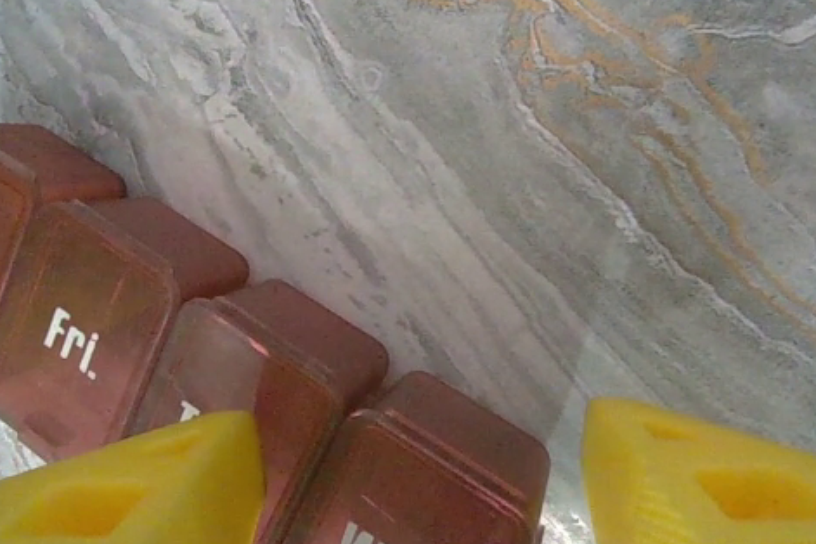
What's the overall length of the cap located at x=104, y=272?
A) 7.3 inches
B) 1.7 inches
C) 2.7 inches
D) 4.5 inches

B)

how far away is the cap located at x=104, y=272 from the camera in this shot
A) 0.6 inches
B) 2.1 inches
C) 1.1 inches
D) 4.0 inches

D)

